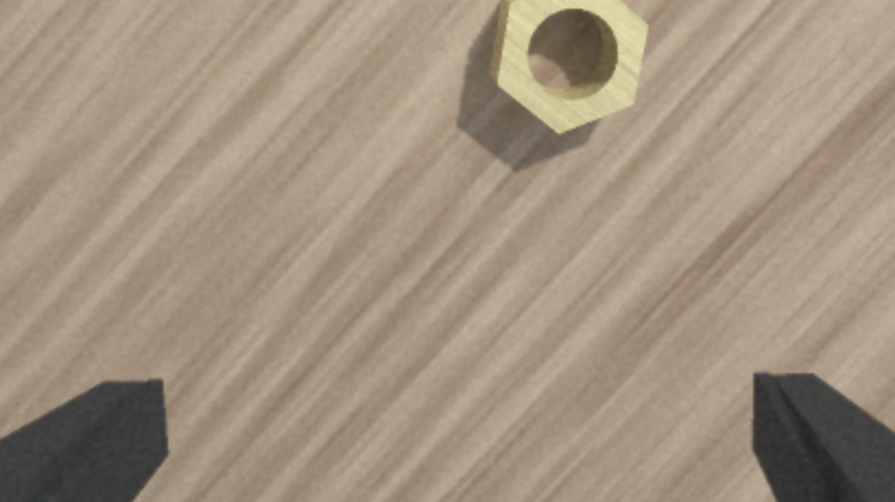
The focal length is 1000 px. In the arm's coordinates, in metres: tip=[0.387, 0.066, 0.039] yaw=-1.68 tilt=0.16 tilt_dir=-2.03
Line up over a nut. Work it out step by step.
Nut: pixel (601, 81)
Going straight down, the gripper lands at: (428, 221)
Offset right in the picture ≈ 0.033 m
Offset up in the picture ≈ 0.029 m
Picture right, in the arm's axes = (cos(yaw), sin(yaw)) = (cos(-1.68), sin(-1.68)) = (-0.109, -0.994)
Picture up, in the arm's axes = (-sin(yaw), cos(yaw)) = (0.994, -0.109)
Move = offset right × picture right + offset up × picture up = 0.033 × (-0.109, -0.994) + 0.029 × (0.994, -0.109) = (0.025, -0.036) m
New position = tip + move = (0.387, 0.066) + (0.025, -0.036) = (0.412, 0.030) m
Distance to move = √(0.025² + (-0.036)²) = 0.044 m
Lined up before the move (within 0.02 m)? 0.044 ≥ 0.02, so no
